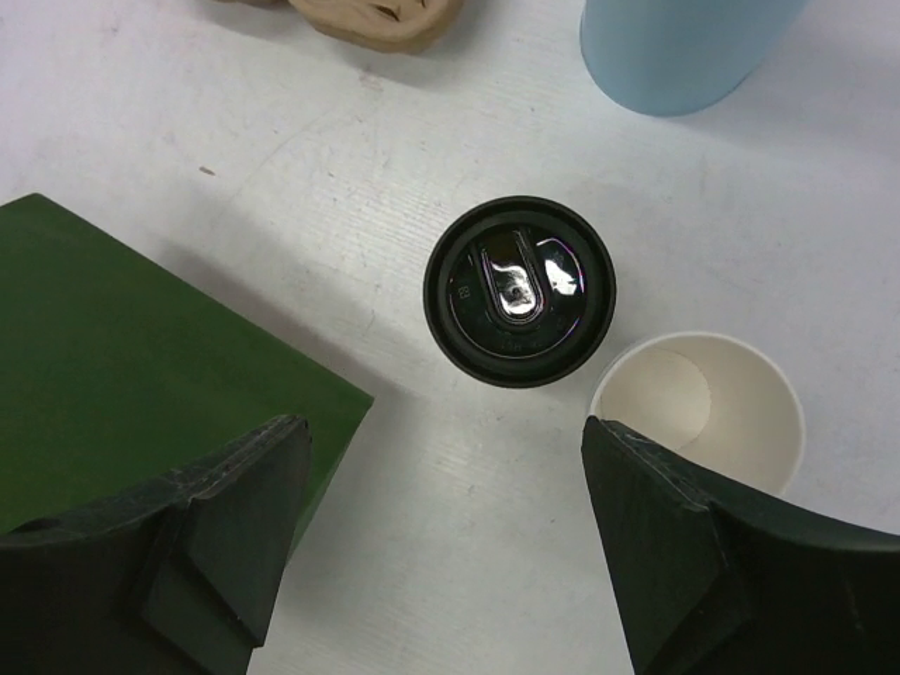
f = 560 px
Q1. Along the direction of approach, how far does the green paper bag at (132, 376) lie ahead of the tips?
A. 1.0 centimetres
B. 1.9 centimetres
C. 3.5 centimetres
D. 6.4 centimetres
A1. D

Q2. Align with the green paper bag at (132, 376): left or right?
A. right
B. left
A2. B

